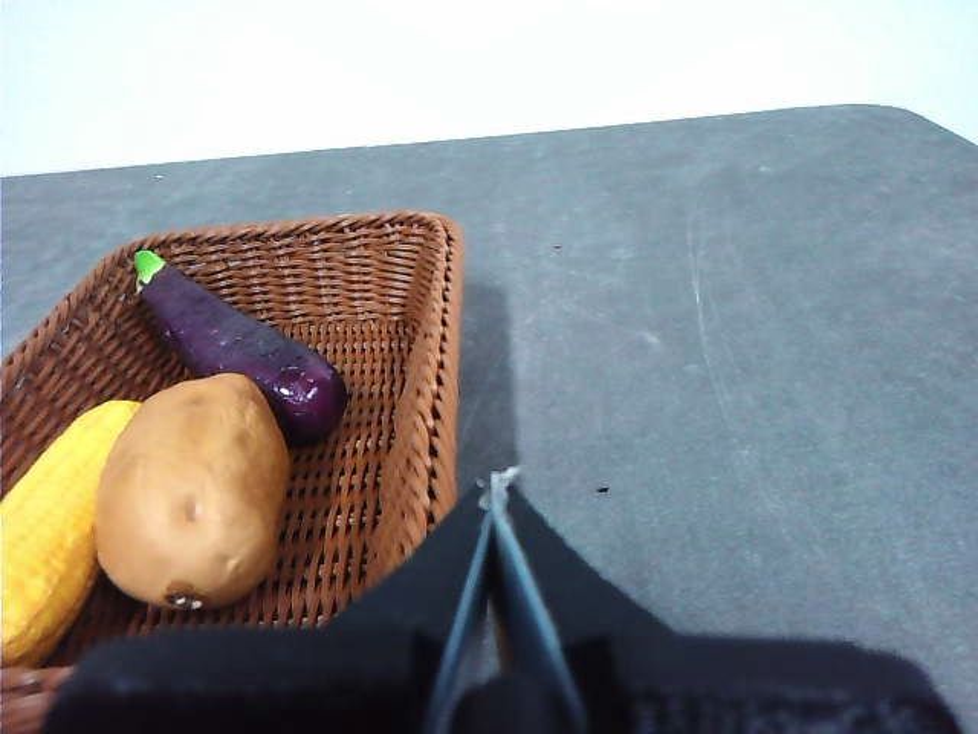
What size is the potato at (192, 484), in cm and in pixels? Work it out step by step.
Real size ≈ 8.1 cm
Edges: (172, 608), (211, 378)
Size in the image = √((211 - 172)² + (608 - 378)²) = 233 px
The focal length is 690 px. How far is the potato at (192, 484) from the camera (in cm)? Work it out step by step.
Distance = focal length × real size / size in the image = 690 × 8.1 / 233 = 24.0 cm
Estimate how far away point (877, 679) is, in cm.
5.4
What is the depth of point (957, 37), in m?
0.665
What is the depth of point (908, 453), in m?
0.295
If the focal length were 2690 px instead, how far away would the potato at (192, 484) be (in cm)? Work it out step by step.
Distance = focal length × real size / size in the image = 2690 × 8.1 / 233 = 93.5 cm
